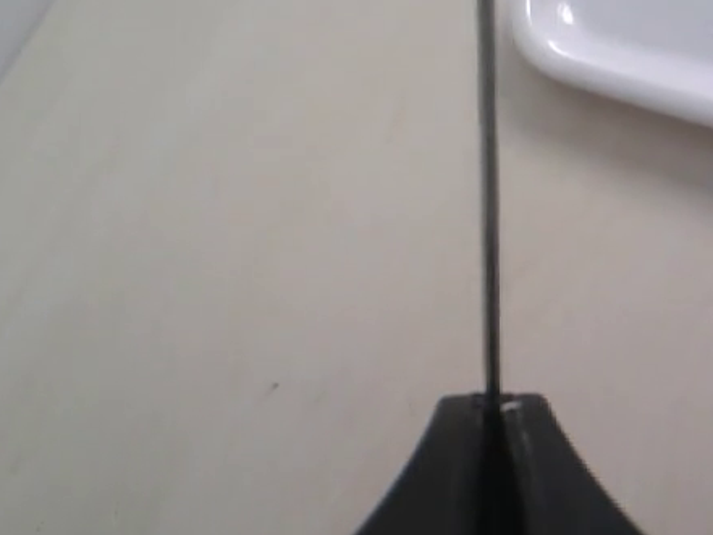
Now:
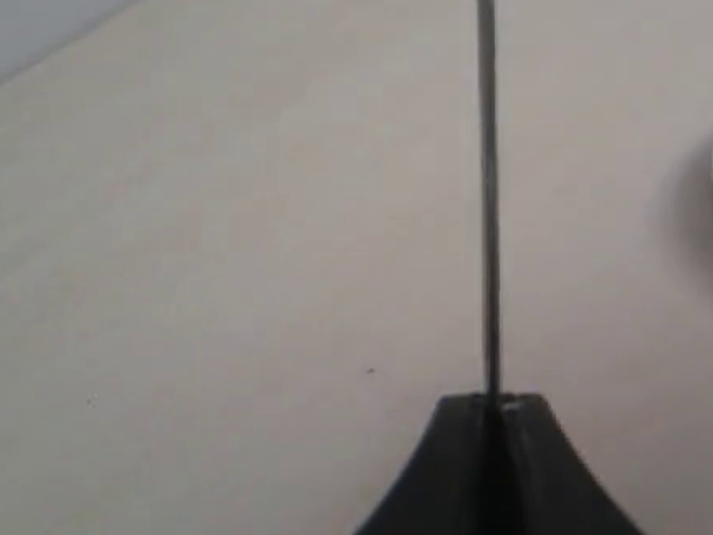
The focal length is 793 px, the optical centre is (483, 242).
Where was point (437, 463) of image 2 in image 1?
on the gripper
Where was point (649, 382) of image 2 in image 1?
[527, 272]
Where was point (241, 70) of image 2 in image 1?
[76, 148]
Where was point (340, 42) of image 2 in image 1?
[153, 80]
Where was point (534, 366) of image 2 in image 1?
[421, 305]
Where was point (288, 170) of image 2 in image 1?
[147, 222]
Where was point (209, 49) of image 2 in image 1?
[43, 142]
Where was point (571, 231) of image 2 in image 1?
[414, 162]
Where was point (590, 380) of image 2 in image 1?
[475, 295]
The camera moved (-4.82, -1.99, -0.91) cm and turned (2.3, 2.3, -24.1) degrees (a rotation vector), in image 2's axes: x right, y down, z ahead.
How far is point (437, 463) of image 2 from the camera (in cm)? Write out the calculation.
In image 1: it moves with the camera, so can't triangulate
Estimated depth: about 9.4 cm
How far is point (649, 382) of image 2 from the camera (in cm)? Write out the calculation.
In image 1: (527, 272)
Lens distortion: small
Without the rotation = (527, 272) rotated by (-2.3, -2.3, 24.1) degrees = (473, 312)
Shift in x = 473 - 649 = -176 px
Pixels from centre = 473 - 483 = -10 px
Depth = (focal length * move right - pixels from centre * move ahead) / shift = (793 * (-4.82) - (-10) * (-0.91)) / (-176) = (-3822.26 - 9.1) / (-176) = -3831.36 / (-176) = 21.8 cm
